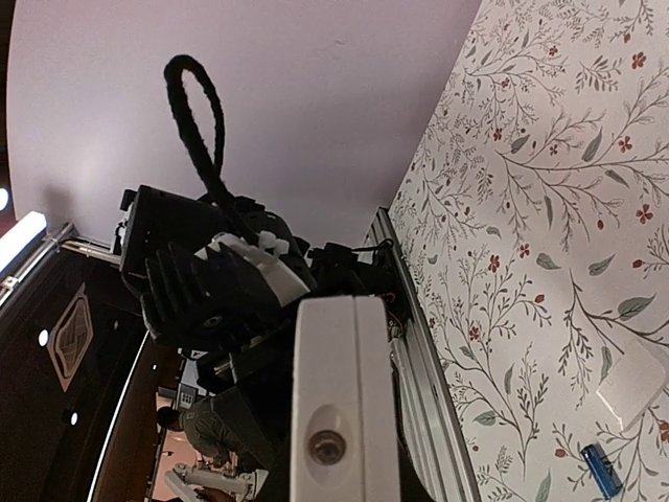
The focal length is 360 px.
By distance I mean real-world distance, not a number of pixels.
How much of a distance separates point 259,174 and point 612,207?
625 mm

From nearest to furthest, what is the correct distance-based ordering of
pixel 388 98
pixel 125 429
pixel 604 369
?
1. pixel 604 369
2. pixel 388 98
3. pixel 125 429

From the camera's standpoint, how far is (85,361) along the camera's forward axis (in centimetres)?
357.0

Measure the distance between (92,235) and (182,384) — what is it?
3.236 meters

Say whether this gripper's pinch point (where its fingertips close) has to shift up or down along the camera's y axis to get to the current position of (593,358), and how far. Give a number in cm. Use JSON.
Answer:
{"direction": "down", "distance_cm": 2.6}

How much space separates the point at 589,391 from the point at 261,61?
2.198 feet

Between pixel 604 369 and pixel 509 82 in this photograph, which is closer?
pixel 604 369

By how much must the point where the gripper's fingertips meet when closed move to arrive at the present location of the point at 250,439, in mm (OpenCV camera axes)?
(-41, 35, 53)

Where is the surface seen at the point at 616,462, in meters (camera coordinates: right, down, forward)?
(0.182, 0.139, 0.153)

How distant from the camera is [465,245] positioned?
41.6 cm

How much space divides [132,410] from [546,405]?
5.120 meters

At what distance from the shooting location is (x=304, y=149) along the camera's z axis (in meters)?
0.682

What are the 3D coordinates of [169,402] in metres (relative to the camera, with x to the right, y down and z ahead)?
(-1.718, 1.568, 3.182)

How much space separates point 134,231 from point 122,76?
60.3 centimetres

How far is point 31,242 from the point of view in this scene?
59.0cm

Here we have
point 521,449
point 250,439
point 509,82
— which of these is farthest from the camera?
point 509,82

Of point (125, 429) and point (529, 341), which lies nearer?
point (529, 341)

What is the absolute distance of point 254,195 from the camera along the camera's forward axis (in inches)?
28.83

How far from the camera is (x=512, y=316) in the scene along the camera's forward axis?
0.305 metres

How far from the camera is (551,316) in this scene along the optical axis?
0.257 metres

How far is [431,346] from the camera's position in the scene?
431mm

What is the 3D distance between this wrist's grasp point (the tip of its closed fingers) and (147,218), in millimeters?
160

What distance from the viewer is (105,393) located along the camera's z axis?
151.45 inches

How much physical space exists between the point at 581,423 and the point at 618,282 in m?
0.104

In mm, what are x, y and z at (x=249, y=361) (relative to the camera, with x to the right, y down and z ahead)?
(-42, 53, 163)

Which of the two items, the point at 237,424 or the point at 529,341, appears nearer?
the point at 237,424

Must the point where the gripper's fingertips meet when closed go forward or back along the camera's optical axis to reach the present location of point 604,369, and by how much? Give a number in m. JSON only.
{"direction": "forward", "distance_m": 0.098}
